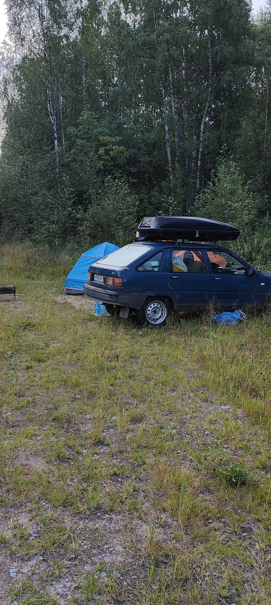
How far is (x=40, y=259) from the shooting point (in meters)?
14.9

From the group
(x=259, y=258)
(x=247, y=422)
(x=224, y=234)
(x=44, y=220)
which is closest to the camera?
(x=247, y=422)

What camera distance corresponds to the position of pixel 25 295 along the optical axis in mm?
10893

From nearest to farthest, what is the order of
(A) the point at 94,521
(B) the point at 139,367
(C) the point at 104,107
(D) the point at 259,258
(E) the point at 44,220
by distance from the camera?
(A) the point at 94,521 → (B) the point at 139,367 → (D) the point at 259,258 → (E) the point at 44,220 → (C) the point at 104,107

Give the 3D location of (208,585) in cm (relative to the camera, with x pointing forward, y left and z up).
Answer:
(258, -42, -162)

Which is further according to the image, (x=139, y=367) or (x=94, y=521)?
(x=139, y=367)

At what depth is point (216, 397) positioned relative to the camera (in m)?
5.21

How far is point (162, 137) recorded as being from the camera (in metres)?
20.8

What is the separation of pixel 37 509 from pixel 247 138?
2351 cm

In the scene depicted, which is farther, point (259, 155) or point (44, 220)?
point (259, 155)

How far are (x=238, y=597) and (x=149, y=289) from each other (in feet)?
17.7

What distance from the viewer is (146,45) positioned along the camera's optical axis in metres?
19.5

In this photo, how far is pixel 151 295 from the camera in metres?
7.64

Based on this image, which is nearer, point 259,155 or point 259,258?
point 259,258

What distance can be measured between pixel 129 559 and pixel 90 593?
1.16 feet

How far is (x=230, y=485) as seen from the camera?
357cm

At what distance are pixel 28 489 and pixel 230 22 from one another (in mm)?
21374

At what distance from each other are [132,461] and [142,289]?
13.2 ft

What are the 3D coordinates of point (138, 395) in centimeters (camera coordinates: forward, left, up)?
(518, -4, -109)

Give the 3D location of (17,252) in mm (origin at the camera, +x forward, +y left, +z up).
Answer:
(15289, 4184, 1774)

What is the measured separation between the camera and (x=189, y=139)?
66.2ft

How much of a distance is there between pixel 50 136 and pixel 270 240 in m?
13.8

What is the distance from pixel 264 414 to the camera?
4.71 m
